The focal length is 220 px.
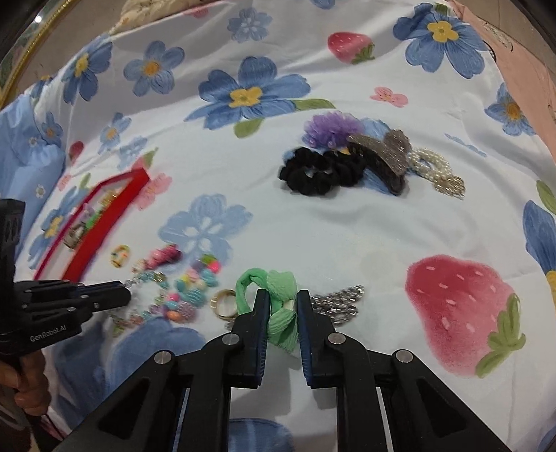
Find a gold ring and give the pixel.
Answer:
[223,303]

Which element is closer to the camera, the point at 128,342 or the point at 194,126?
the point at 128,342

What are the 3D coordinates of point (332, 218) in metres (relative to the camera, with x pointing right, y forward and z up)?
(0.048, 0.194, 0.007)

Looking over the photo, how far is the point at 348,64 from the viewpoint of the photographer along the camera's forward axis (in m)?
0.41

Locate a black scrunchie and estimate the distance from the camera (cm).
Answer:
(320, 172), 21.0 cm

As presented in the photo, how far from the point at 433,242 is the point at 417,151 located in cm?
14.5

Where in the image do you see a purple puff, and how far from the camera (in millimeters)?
(330, 129), 268 millimeters

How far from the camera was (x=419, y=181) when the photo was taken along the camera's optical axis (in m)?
0.21

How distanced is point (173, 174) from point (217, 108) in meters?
0.22

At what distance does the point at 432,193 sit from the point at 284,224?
0.16m

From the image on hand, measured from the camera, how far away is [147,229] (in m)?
0.25

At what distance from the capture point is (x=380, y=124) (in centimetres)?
28.6

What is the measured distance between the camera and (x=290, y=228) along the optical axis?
0.648ft

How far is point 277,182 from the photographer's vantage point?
0.799 feet

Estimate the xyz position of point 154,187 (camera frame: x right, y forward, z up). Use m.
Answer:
(-0.197, 0.317, 0.064)

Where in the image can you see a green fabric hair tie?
(283, 316)

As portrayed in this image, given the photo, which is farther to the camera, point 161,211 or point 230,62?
point 230,62

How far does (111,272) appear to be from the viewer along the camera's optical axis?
0.21 meters

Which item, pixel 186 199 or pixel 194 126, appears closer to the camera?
pixel 186 199

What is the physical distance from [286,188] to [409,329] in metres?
0.18

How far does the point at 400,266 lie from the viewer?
0.490ft
